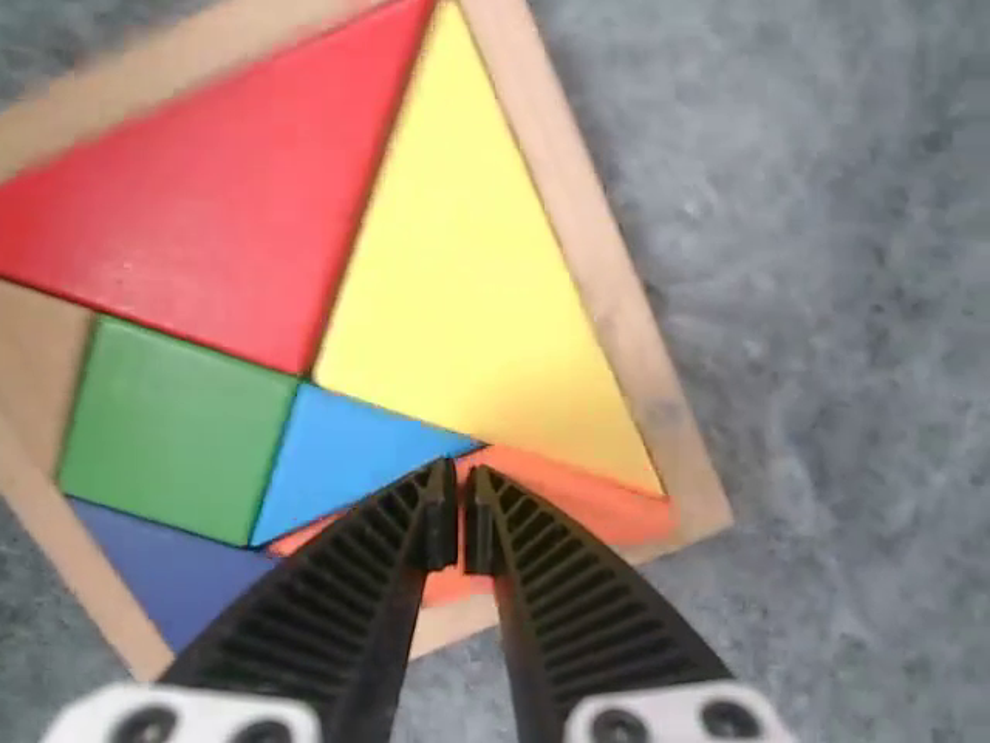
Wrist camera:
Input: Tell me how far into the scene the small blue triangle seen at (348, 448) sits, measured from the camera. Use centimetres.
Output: 12.6
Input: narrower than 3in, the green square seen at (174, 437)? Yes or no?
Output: yes
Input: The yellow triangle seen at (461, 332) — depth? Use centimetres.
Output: 12.2
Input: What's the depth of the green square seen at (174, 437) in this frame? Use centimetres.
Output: 12.4
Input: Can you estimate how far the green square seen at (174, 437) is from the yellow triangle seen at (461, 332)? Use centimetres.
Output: 5.4
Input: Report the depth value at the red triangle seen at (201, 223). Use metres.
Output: 0.114
